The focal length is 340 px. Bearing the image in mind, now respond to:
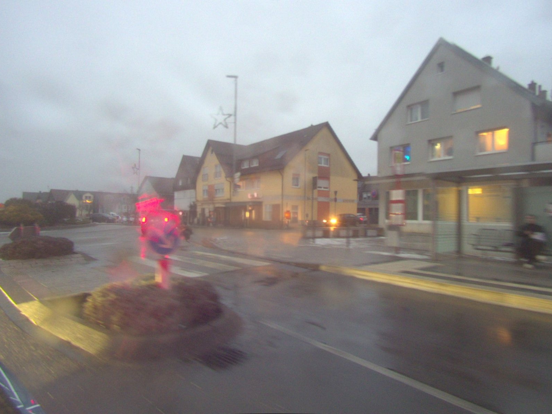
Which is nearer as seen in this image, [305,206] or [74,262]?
[74,262]

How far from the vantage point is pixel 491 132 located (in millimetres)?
20360

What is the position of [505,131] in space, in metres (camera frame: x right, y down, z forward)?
(13.22, -4.19, 19.72)

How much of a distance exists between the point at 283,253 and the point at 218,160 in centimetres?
4104

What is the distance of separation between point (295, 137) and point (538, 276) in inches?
1472

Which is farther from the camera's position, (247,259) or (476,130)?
(476,130)

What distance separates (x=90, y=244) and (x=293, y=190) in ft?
87.9

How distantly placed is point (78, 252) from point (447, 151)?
854 inches

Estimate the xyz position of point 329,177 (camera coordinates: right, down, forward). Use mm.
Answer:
(6547, -3448, 41734)

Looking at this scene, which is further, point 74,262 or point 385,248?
point 385,248

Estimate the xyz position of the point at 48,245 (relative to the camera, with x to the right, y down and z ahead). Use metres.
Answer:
(-6.20, 1.03, 9.43)

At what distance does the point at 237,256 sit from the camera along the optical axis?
34.0 ft

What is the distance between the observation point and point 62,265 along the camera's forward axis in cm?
871

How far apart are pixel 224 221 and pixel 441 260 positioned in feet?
72.3

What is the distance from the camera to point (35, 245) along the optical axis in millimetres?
9475

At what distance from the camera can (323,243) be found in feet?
43.4

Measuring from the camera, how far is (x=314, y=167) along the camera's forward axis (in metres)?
40.2

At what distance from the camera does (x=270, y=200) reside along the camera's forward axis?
39504mm

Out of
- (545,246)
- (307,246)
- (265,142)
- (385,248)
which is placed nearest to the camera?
(545,246)

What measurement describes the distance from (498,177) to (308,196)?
30409mm

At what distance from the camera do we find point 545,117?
65.5ft

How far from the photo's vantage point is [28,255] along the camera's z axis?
30.0 ft

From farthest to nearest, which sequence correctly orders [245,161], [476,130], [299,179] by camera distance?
[245,161] > [299,179] > [476,130]
